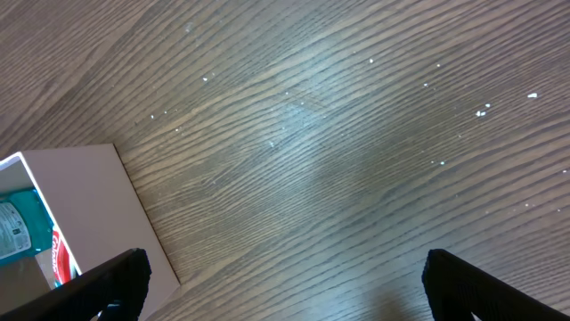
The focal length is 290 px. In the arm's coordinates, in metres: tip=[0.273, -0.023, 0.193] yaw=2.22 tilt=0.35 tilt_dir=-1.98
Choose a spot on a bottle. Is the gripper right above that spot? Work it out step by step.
Bottle: at (27, 226)
Where the gripper would land: (318, 168)
Gap right in the picture ~ -0.326 m
Gap up in the picture ~ -0.072 m
Picture right, in the arm's axes = (cos(yaw), sin(yaw)) = (cos(2.22), sin(2.22)) = (-0.605, 0.797)
Picture up, in the arm's axes = (-sin(yaw), cos(yaw)) = (-0.797, -0.605)
Move = gap right * picture right + gap up * picture up = -0.326 * (-0.605, 0.797) + (-0.072) * (-0.797, -0.605) = (0.255, -0.216) m
New position = tip + move = (0.273, -0.023) + (0.255, -0.216) = (0.528, -0.239) m
Distance to move = sqrt(0.255**2 + (-0.216)**2) = 0.334 m
Lined up (within 0.02 m)? 0.334 >= 0.02, so no
